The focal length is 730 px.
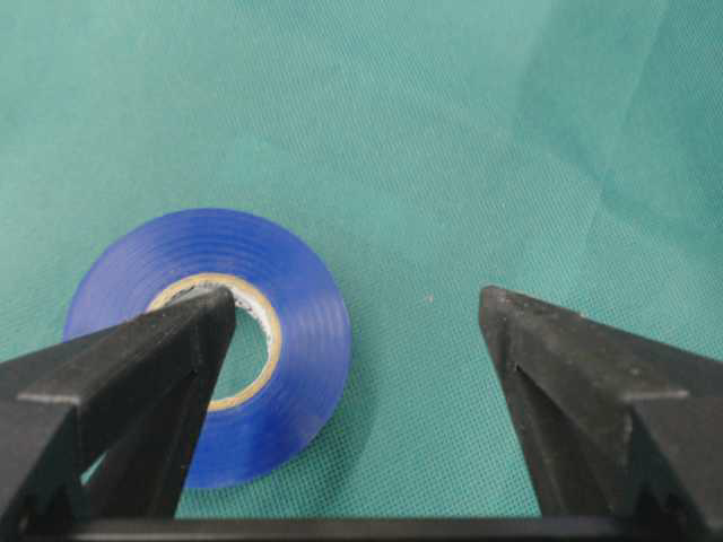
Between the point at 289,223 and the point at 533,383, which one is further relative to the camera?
the point at 289,223

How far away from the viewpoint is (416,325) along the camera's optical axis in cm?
21.8

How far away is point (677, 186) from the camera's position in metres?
0.247

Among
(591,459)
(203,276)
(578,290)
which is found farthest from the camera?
(578,290)

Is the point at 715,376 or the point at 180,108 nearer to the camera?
the point at 715,376

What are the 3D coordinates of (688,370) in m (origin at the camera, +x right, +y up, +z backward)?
(0.044, -0.012, -0.096)

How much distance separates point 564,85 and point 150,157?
0.140 metres

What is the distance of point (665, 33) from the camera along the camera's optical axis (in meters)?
0.266

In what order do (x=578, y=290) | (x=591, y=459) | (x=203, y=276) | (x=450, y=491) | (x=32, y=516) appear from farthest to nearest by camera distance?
(x=578, y=290) → (x=450, y=491) → (x=203, y=276) → (x=591, y=459) → (x=32, y=516)

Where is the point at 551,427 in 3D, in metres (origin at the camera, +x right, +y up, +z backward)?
(0.033, -0.025, -0.126)

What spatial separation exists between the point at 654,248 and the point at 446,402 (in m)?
0.088

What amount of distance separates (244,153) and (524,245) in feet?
0.301

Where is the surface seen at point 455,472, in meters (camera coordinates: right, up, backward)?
(0.028, -0.054, -0.207)

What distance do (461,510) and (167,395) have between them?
10.7 centimetres

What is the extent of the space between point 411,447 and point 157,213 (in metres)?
0.099

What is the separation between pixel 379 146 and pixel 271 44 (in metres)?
0.048

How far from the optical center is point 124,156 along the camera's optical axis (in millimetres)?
217

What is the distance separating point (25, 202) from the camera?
20.7cm

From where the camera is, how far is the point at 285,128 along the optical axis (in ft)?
0.752

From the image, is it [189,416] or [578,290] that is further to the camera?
[578,290]

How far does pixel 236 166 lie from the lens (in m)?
0.222

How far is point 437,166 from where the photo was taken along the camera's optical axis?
0.768 feet

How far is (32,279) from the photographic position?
0.661 ft
